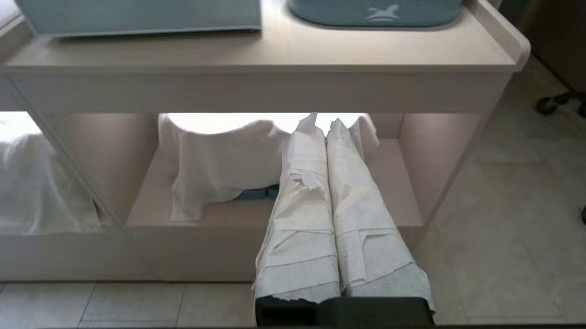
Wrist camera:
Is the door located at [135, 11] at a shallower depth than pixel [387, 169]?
yes
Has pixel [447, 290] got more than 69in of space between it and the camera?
no
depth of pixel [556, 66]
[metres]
~2.052m
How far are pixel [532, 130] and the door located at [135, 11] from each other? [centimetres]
~192.2cm
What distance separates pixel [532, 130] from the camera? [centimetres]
~169.8cm
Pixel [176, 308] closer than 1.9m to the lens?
yes
